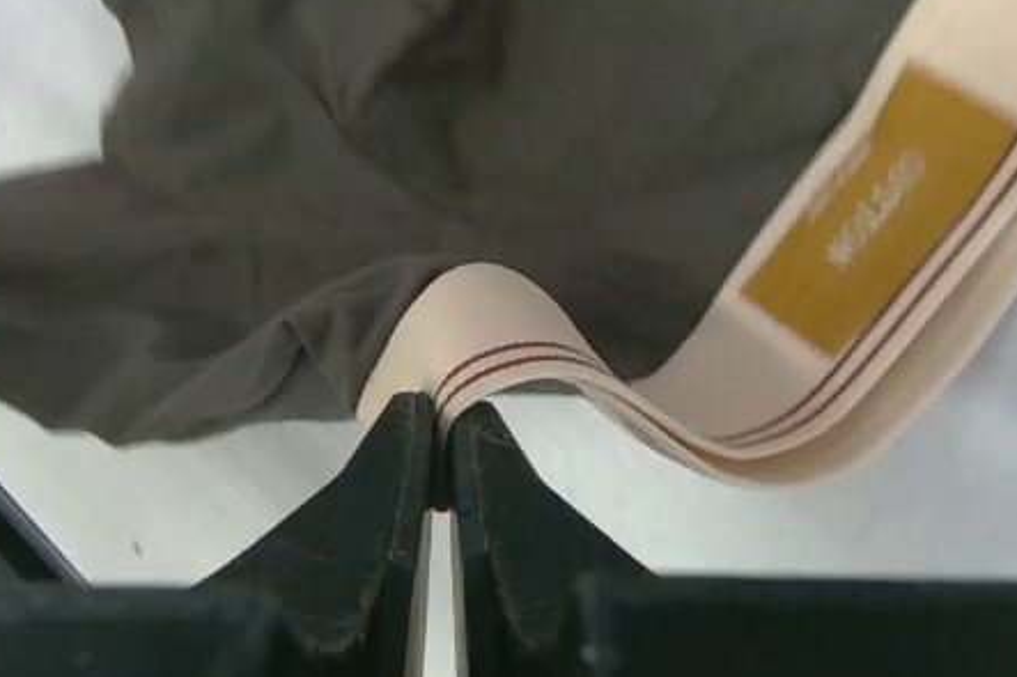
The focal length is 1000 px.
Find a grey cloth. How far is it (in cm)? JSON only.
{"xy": [510, 5], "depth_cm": 22.3}
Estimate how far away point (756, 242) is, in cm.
20.9
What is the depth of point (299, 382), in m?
0.190
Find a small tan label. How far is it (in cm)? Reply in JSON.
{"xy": [889, 205], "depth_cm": 19.0}
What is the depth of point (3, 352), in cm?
22.7
